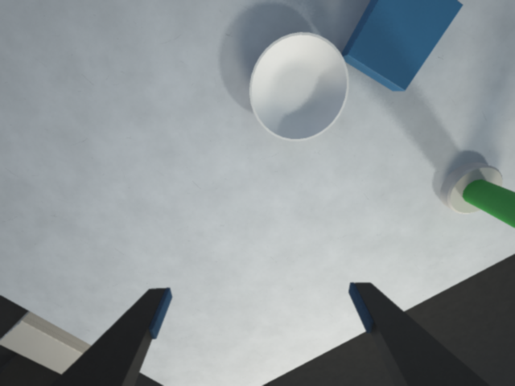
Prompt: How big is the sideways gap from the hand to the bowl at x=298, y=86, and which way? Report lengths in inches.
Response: 2.4 inches right

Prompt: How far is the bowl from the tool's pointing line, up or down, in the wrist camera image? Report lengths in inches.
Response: 2.9 inches up

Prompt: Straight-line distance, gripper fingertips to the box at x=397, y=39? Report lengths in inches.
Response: roughly 13.9 inches

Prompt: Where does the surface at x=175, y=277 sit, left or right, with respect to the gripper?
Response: left

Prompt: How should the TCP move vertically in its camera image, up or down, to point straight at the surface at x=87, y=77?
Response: up

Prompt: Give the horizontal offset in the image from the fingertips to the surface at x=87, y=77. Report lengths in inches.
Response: 9.3 inches left

